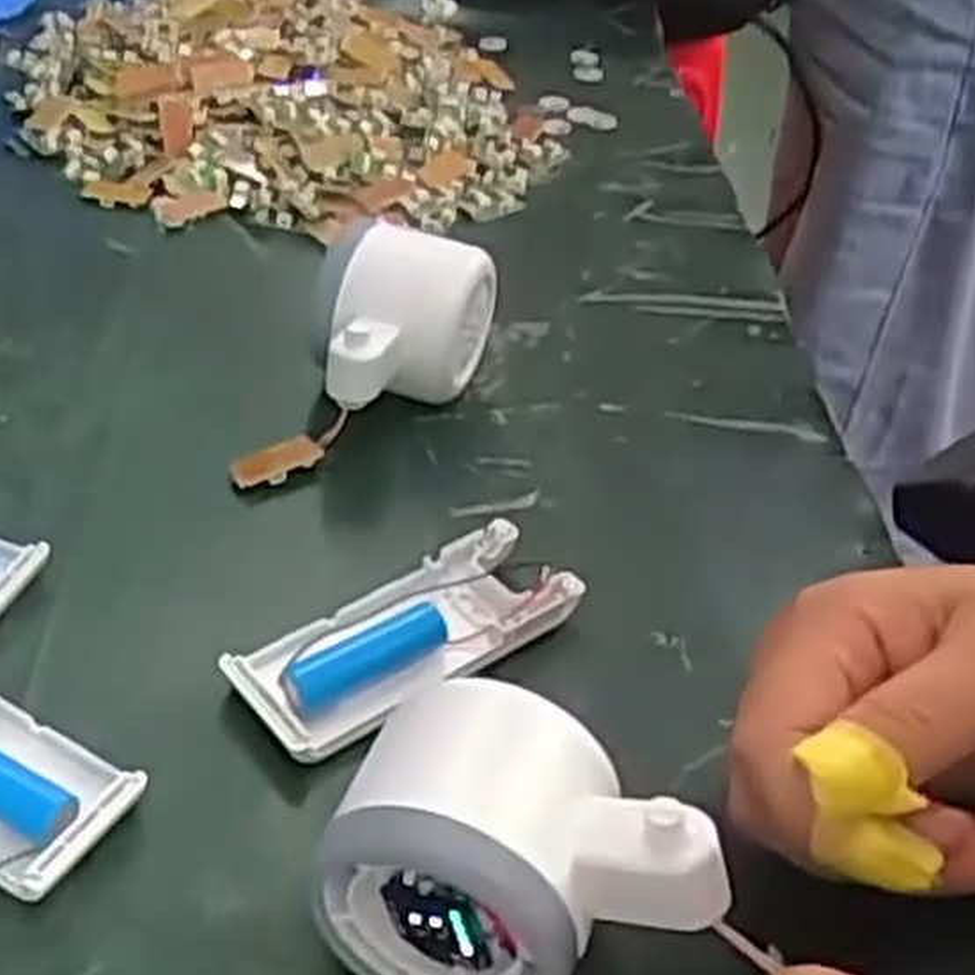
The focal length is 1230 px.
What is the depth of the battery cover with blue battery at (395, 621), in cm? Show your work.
Endpoints: (261, 723), (570, 570)
Physical span ≈ 10.1 cm
Span in the image = sqrt((570 - 261)^2 + (723 - 570)^2) = 345 px
Distance from the camera = focal length * physical span / span in the image = 1230 * 10.1 / 345 = 36.0 cm
